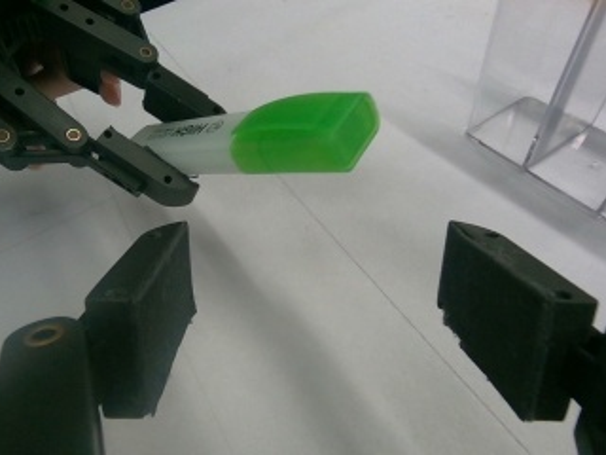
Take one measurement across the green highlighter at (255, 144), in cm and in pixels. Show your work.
Physical size: about 1.9 cm
Edge pixels: (255, 110), (256, 173)
Apparent size = sqrt((256 - 255)^2 + (173 - 110)^2) = 63 px
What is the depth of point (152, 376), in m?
0.07
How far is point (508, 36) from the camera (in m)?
0.21
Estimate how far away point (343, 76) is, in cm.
30.8
